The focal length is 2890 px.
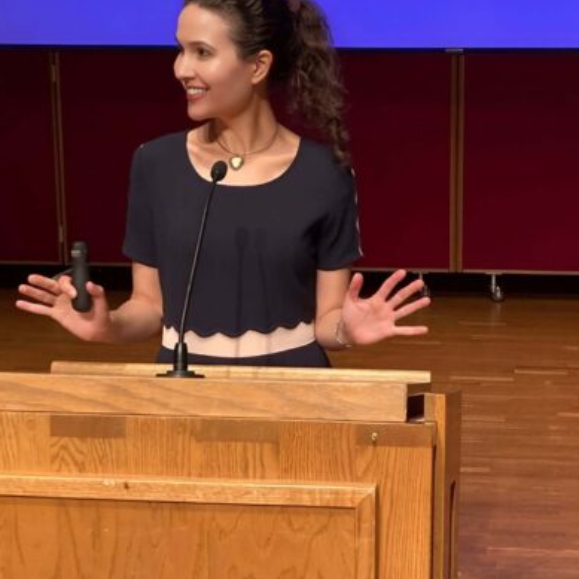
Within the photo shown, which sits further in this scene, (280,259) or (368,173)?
(368,173)

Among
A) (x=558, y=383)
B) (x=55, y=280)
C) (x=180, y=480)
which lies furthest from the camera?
(x=558, y=383)

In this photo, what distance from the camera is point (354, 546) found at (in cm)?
307

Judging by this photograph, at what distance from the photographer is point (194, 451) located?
3088 millimetres

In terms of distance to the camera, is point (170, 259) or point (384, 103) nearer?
point (170, 259)

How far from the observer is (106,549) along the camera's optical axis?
3.16 m

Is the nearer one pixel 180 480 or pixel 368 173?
pixel 180 480

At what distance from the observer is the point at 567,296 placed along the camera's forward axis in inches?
466

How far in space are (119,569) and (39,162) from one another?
9152mm

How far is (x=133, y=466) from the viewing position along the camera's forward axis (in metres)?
3.12

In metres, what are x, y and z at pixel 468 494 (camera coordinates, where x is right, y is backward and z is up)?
(0.45, -7.38, -0.52)

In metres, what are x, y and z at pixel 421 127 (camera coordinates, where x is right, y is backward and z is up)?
(0.53, -11.65, 0.65)

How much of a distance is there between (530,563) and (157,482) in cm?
353

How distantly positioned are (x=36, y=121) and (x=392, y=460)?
923 centimetres

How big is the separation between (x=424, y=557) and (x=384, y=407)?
0.17 m

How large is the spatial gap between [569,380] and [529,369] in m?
0.28

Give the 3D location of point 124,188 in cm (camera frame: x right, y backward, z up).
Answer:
(-70, -1218, 43)

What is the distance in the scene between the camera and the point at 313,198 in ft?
15.0

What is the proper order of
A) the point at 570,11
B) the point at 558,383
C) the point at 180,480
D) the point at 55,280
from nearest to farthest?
the point at 180,480
the point at 55,280
the point at 558,383
the point at 570,11

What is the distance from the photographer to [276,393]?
310 cm

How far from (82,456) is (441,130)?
28.1 feet

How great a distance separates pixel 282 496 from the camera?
10.0 feet

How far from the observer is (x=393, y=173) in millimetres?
11784
